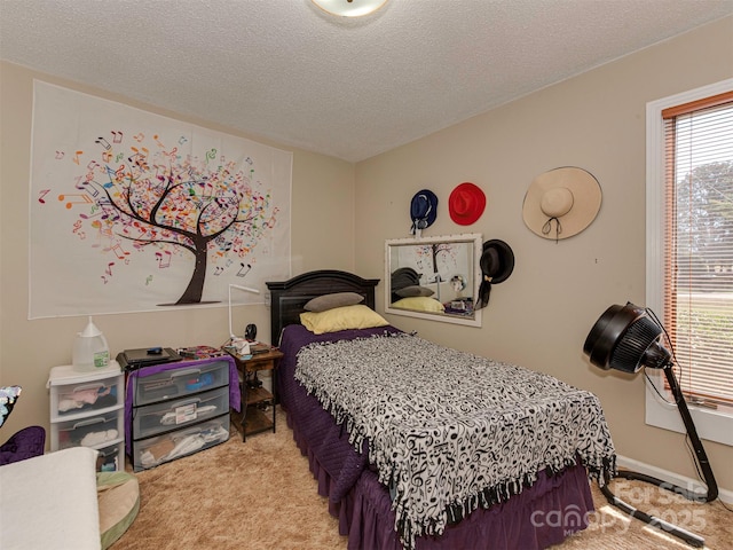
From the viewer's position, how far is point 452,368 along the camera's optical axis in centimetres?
205

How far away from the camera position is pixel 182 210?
8.98 feet

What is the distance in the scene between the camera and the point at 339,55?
6.57 ft

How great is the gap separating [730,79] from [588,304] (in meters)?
1.36

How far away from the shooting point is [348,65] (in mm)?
2105

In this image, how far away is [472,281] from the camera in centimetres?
280

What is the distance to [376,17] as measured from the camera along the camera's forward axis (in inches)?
67.5

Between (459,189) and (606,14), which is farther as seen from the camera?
(459,189)

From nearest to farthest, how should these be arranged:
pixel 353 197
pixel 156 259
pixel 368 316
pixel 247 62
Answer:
pixel 247 62 < pixel 156 259 < pixel 368 316 < pixel 353 197

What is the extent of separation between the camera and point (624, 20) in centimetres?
174

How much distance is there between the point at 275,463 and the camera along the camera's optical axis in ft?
7.37

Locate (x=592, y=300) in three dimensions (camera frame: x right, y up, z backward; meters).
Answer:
(1.48, -0.17, -2.19)

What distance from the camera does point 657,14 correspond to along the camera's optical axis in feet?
5.59

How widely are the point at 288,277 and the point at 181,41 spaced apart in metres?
2.06

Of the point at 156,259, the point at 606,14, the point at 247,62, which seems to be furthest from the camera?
the point at 156,259

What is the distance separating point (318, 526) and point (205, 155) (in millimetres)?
2807

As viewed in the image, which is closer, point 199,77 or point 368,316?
point 199,77

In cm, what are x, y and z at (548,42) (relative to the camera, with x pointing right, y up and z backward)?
(104, 133, -191)

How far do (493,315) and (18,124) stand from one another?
3.50 meters

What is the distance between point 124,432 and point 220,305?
3.76 ft

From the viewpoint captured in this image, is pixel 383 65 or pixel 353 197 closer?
pixel 383 65

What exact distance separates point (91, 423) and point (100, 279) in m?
0.97

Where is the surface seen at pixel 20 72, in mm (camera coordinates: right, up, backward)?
(-2184, 1274, -2107)
